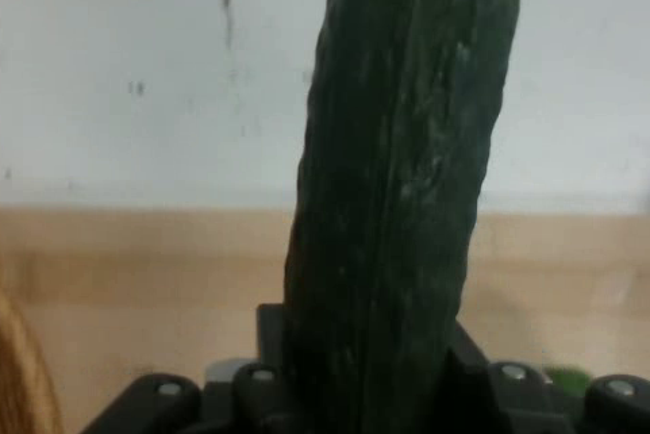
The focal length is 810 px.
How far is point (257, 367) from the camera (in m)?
0.139
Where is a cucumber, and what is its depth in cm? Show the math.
Position in the image: (416, 33)
Endpoints: (305, 145), (483, 178)
Size in pixels = √((483 − 305)² + (178 − 145)²) = 181 px
Real size ≈ 3.0 cm
Distance from the camera = focal length × real size / size in pixels = 810 × 3.0 / 181 = 13.4 cm
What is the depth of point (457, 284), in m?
0.142
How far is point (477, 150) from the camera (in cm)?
13.5
